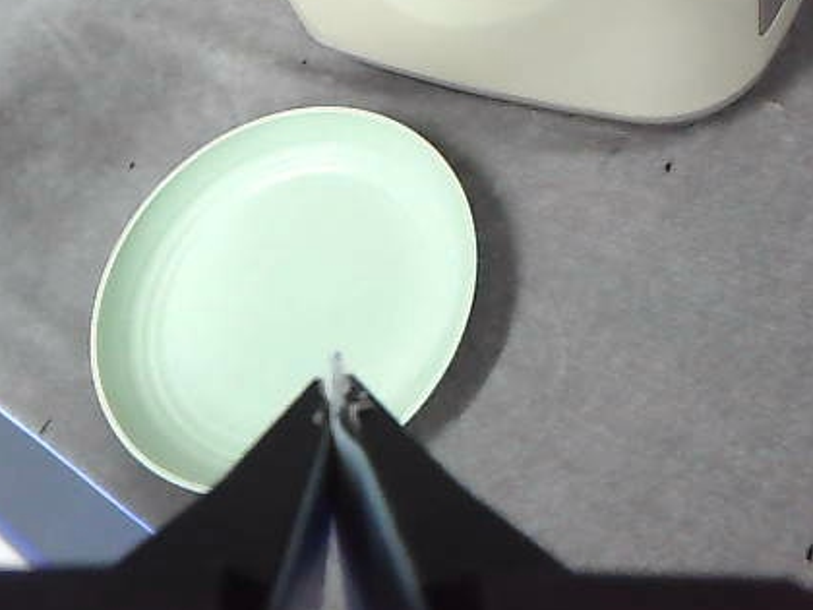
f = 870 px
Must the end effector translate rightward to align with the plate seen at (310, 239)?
No
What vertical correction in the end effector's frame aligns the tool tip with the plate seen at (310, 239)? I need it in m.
Down: 0.087 metres
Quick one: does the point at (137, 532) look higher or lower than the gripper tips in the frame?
Lower
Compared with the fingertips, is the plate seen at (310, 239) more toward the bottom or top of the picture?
Top
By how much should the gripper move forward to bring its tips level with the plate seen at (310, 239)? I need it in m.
Approx. 0.286 metres
